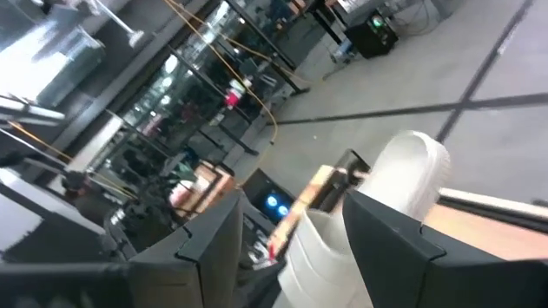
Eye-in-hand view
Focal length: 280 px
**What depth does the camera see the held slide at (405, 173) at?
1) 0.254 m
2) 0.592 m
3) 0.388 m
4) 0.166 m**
1)

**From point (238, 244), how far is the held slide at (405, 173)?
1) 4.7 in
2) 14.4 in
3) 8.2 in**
3)

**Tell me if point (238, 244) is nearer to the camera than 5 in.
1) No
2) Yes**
2)

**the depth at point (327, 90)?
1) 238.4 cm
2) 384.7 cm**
2)

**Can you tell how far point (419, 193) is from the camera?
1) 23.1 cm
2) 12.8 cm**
1)

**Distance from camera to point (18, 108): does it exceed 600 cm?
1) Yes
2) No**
2)

